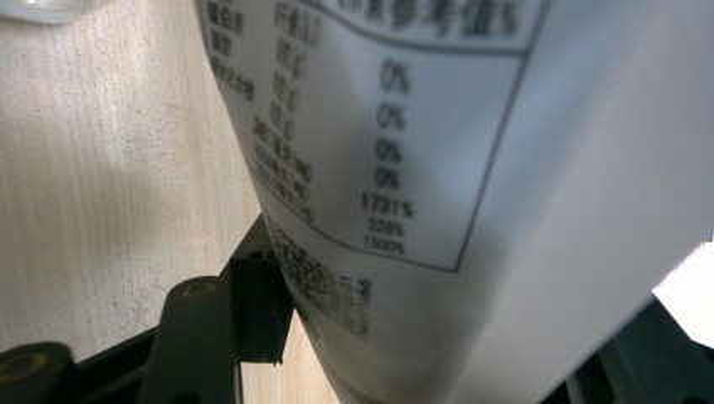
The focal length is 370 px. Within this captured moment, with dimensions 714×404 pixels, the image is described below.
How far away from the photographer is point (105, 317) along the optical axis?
0.134 metres

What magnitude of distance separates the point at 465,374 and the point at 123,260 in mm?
130

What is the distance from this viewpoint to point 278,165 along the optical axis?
55mm

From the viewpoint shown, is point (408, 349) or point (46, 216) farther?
point (46, 216)

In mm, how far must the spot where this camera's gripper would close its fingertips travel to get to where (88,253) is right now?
106

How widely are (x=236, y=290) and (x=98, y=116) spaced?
0.095 meters

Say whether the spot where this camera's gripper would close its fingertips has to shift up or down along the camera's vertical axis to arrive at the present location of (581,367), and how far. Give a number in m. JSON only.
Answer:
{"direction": "down", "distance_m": 0.022}

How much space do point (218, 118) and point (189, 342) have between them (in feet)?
0.427

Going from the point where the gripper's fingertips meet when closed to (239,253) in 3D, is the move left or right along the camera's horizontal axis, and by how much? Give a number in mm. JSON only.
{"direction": "left", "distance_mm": 35}

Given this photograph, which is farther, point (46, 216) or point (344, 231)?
point (46, 216)

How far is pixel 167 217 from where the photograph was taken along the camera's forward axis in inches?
6.00

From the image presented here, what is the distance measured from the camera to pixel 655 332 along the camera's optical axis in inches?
2.44

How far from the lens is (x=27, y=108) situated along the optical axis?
11.2cm

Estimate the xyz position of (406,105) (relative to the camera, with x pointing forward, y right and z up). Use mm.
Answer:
(41, 6, 11)

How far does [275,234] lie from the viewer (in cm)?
7.0

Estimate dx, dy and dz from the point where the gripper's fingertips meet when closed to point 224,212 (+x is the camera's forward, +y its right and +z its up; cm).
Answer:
(6.3, -7.2, 0.1)

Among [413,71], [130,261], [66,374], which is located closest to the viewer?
[413,71]

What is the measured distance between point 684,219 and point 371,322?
4.6 centimetres

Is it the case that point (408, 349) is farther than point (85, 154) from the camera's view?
No

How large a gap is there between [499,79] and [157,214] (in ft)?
0.486

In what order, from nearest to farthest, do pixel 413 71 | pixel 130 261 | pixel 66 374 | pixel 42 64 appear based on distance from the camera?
pixel 413 71 < pixel 66 374 < pixel 42 64 < pixel 130 261

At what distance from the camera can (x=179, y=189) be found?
156mm

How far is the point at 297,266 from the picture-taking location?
68 mm

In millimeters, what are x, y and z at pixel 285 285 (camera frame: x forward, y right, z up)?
(88, -17, -20)

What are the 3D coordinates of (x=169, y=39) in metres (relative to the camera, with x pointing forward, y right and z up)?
(0.149, -0.077, 0.066)

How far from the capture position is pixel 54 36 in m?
0.117

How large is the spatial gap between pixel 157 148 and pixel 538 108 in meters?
0.148
